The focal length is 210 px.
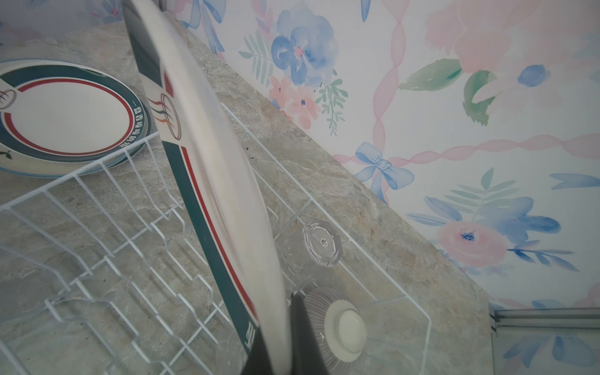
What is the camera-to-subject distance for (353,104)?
46.1cm

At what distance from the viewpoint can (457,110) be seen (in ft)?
1.229

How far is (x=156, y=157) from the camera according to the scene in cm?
37.7

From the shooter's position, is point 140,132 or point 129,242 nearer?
point 129,242

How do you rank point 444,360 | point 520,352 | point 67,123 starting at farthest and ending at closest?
1. point 520,352
2. point 444,360
3. point 67,123

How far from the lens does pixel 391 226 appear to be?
0.530m

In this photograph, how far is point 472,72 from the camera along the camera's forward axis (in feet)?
1.107

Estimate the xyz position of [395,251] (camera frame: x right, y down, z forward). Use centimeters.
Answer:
(26.5, 14.2, 50.0)

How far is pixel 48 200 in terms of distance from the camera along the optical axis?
0.292 meters

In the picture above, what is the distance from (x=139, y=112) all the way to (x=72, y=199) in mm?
164

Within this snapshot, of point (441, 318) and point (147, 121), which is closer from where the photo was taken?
point (147, 121)

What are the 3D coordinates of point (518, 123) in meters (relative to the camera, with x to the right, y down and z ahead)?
(0.384, -0.098, 0.344)

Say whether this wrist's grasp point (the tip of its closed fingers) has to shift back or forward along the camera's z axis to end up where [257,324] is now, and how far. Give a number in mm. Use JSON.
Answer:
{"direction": "back", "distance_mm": 28}

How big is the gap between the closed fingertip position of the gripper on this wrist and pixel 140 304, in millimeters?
281

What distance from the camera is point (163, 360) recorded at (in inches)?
10.44

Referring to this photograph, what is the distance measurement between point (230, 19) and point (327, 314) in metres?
0.599

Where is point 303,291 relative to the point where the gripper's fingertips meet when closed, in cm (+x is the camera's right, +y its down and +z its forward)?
(3.5, 11.8, 27.0)

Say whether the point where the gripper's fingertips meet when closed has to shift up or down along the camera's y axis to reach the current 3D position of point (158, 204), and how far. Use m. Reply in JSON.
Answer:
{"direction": "up", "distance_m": 0.025}

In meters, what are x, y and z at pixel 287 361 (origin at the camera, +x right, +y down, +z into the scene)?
(0.001, 0.049, 0.064)

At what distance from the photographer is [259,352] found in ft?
0.209

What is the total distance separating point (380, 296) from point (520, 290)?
382mm

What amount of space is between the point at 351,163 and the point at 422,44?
10.33 inches

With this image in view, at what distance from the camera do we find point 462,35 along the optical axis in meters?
0.320

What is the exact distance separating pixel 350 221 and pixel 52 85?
58.7cm

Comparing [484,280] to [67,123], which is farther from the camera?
[484,280]

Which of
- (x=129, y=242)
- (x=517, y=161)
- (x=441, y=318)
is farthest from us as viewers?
(x=441, y=318)

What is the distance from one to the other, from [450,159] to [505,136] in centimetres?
8.2
